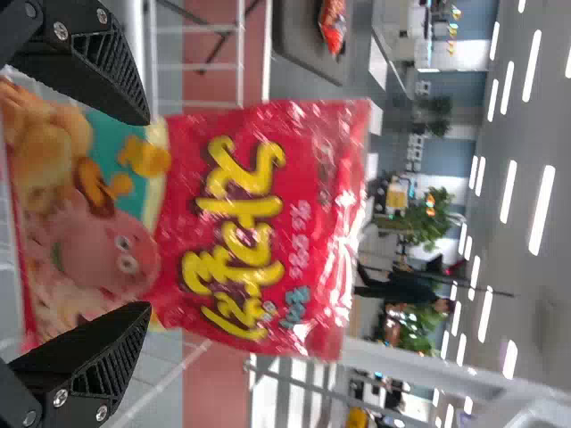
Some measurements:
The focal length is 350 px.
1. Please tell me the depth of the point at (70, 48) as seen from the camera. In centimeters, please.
~9.9 cm
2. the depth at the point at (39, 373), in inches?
~3.8 in
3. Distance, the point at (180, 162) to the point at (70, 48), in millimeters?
~93 mm
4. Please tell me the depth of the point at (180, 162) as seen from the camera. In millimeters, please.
~190 mm
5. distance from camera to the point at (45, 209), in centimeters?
~19.2 cm
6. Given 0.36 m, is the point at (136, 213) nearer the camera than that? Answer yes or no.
yes
